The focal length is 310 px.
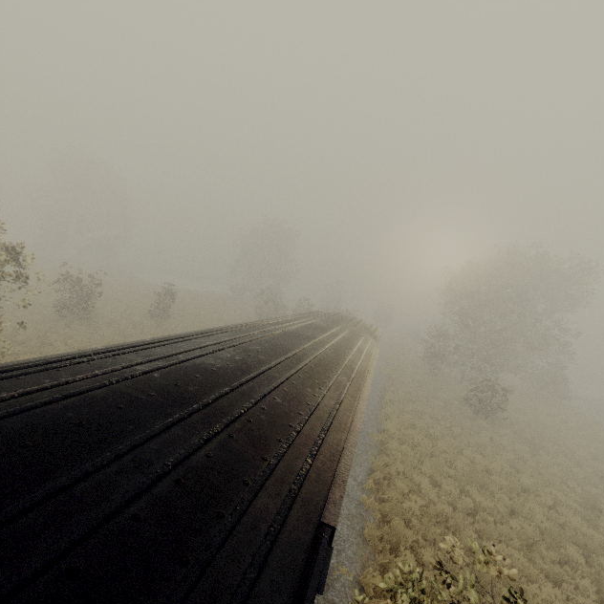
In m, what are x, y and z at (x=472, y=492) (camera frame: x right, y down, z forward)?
(6.55, 7.34, 11.73)

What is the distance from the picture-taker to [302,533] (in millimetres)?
1970

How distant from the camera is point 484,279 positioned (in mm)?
27878

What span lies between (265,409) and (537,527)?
46.2ft

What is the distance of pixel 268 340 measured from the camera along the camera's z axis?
594 cm

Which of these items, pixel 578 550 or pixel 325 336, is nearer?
pixel 325 336

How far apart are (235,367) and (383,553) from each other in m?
8.12

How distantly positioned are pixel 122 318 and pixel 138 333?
3906mm

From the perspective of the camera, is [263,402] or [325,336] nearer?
[263,402]

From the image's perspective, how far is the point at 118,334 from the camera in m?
20.6

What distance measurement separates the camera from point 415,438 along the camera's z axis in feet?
51.9

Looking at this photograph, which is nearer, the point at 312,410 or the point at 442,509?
the point at 312,410

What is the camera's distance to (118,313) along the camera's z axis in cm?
2594

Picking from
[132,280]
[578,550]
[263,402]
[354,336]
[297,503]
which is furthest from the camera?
[132,280]

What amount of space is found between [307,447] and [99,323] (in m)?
24.5

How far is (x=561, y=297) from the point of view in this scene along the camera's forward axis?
29151mm

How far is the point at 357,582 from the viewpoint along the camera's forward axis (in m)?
7.19

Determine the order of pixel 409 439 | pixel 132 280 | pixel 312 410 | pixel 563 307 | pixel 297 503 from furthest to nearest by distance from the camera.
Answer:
pixel 132 280, pixel 563 307, pixel 409 439, pixel 312 410, pixel 297 503

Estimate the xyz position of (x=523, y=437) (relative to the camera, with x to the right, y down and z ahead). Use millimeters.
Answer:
(14303, 8765, 19734)
